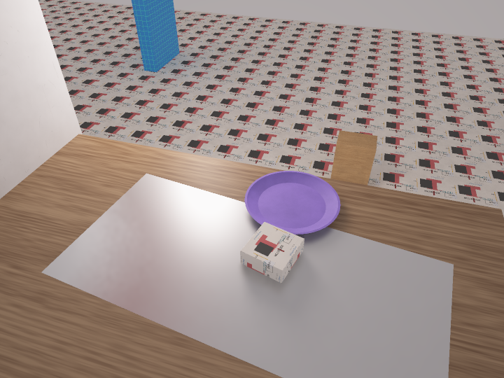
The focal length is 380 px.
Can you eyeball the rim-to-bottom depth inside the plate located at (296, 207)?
0.013 m
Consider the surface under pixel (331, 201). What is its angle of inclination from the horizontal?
27 degrees
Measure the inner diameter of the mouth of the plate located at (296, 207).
0.196 m
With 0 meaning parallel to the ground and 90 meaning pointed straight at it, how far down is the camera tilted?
40 degrees
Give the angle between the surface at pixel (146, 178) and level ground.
0 degrees
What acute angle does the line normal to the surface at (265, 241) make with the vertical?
0 degrees
